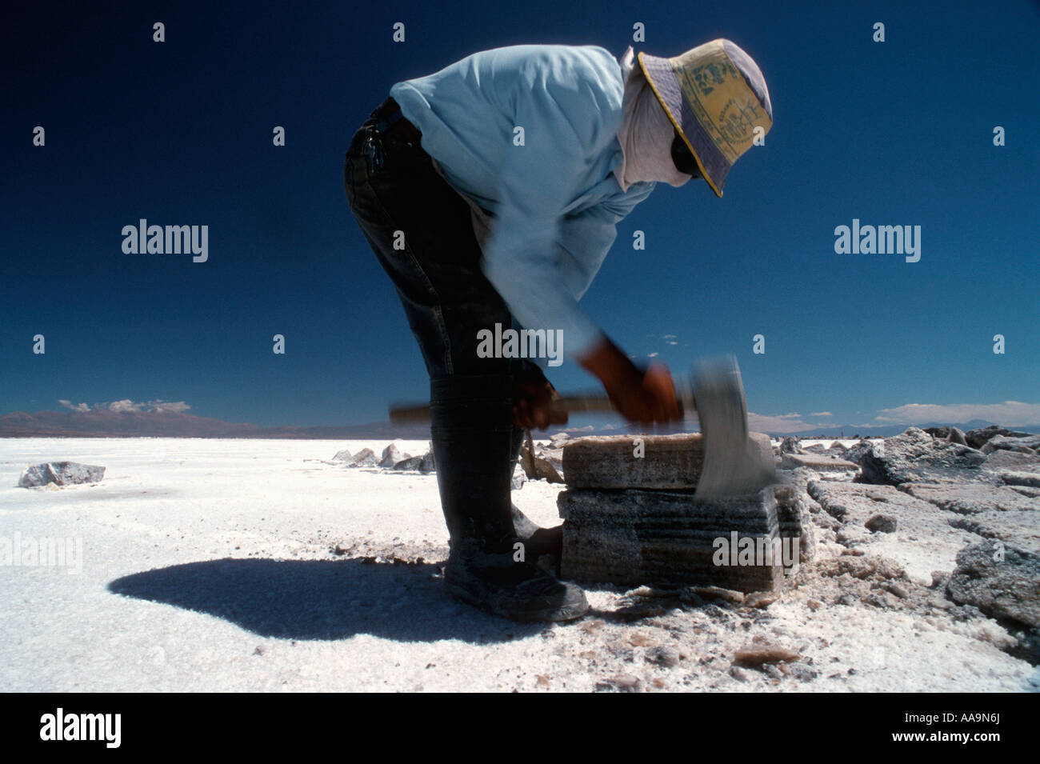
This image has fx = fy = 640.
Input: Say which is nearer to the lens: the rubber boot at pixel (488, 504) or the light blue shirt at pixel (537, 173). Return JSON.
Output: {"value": "light blue shirt"}
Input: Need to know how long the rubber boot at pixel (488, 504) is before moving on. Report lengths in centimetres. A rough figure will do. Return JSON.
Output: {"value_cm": 51}
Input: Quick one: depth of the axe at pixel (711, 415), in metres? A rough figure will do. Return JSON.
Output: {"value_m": 1.14}
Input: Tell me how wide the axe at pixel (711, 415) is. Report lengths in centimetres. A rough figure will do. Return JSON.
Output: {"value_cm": 25}
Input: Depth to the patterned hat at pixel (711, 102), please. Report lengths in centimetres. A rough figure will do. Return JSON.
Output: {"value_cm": 107}
